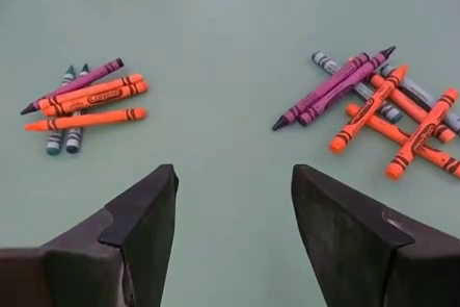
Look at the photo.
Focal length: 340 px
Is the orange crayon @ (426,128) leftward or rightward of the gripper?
right

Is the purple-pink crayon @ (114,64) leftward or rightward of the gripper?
left

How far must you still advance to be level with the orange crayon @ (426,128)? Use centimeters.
approx. 11.0 cm

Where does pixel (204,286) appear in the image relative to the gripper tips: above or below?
below

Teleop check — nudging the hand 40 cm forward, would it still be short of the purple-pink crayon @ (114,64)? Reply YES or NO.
NO

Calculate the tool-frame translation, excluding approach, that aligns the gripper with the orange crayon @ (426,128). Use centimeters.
13.8 cm right and 2.3 cm down

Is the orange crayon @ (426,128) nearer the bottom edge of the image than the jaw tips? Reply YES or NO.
NO

